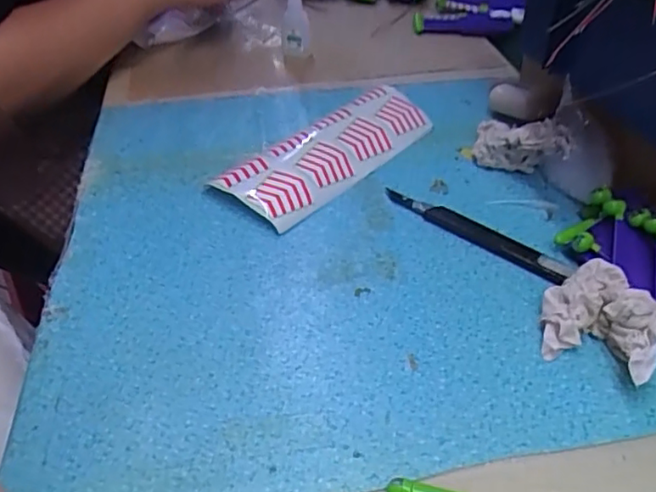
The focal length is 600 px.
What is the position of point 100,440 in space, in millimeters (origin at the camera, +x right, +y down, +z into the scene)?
(-120, 103, 315)

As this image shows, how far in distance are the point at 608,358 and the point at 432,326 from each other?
10.5 centimetres

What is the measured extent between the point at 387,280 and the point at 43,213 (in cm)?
43.3

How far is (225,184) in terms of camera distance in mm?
476

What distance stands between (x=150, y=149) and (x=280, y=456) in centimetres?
32.6

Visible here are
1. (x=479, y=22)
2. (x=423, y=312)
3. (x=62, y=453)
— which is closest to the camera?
(x=62, y=453)

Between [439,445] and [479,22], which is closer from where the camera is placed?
[439,445]

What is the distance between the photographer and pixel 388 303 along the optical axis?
1.308ft

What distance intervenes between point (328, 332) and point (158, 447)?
0.396 feet

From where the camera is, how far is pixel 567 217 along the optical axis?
0.471 meters

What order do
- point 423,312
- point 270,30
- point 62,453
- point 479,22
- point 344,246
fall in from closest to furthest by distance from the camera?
1. point 62,453
2. point 423,312
3. point 344,246
4. point 479,22
5. point 270,30

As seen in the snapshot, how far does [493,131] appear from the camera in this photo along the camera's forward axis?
1.705 feet

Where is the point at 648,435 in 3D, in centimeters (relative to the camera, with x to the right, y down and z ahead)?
(17.2, 10.2, 32.7)

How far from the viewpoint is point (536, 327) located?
380 millimetres

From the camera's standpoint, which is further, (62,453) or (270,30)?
(270,30)

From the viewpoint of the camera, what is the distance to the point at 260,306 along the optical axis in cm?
39.3

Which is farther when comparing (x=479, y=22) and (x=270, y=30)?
(x=270, y=30)

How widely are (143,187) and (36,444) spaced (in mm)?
227

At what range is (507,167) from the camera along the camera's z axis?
51.0cm

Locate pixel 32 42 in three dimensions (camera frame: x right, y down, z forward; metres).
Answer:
(-0.281, -0.194, 0.569)

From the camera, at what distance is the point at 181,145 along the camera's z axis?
21.12 inches

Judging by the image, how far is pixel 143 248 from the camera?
0.434 m

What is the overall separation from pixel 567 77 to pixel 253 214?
26.6 cm
